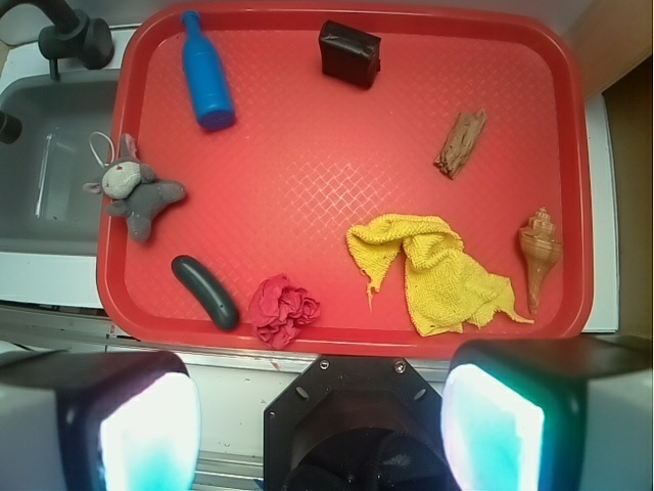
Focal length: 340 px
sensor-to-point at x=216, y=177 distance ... 12.0 in
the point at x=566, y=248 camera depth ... 11.2 in
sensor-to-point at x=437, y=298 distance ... 10.8 in
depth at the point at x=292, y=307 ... 10.4 in
